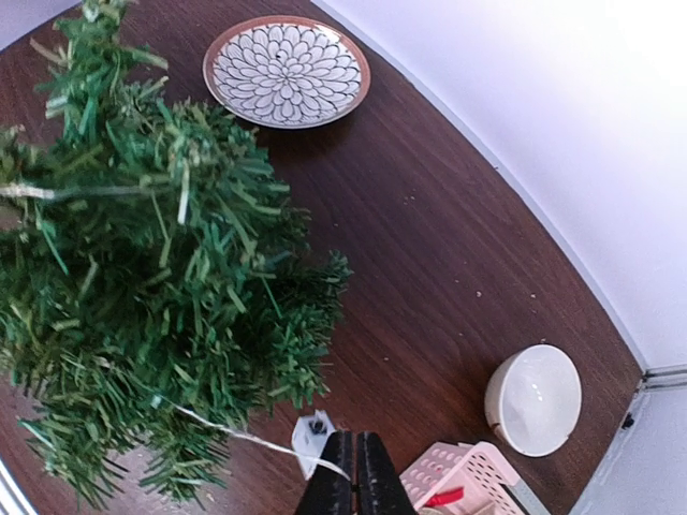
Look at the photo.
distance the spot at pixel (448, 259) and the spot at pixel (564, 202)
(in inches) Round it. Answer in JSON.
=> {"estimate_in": 8}
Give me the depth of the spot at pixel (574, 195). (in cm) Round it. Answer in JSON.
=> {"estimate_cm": 43}
